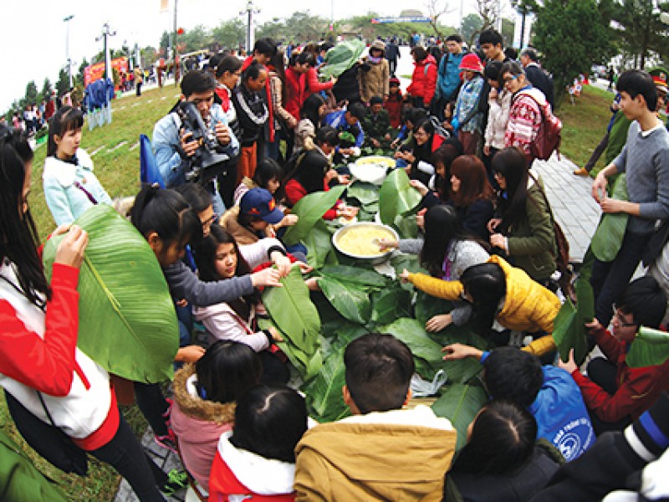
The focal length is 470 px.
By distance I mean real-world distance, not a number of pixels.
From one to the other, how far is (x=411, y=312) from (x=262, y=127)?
286 cm

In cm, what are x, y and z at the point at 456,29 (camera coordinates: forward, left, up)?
(5328, -1376, 2502)

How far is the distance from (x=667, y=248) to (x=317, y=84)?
16.2ft

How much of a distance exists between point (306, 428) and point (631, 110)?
270 cm

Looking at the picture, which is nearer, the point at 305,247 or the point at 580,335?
the point at 580,335

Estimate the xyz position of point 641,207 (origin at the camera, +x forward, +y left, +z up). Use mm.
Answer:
(2947, -1923, 275)

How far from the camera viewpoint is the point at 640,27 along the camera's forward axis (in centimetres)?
1439

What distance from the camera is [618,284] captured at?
10.7 feet

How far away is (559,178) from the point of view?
7.16 m

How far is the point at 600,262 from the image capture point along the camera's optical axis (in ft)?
11.1

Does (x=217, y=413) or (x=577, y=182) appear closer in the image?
(x=217, y=413)

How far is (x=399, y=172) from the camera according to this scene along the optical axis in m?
4.48

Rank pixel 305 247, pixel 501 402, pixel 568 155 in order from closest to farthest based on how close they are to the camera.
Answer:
pixel 501 402
pixel 305 247
pixel 568 155

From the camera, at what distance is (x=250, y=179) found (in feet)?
14.2

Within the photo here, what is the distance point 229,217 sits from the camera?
335 cm

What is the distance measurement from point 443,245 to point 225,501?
209 centimetres

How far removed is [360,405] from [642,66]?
54.8ft

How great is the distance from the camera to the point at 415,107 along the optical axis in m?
8.25

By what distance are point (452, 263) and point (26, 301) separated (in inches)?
94.6

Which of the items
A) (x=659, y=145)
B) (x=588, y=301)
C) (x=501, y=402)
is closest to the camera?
(x=501, y=402)

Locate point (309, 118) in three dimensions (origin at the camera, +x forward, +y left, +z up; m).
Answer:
(6.55, 0.34, 1.84)

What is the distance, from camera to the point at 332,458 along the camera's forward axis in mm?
1369
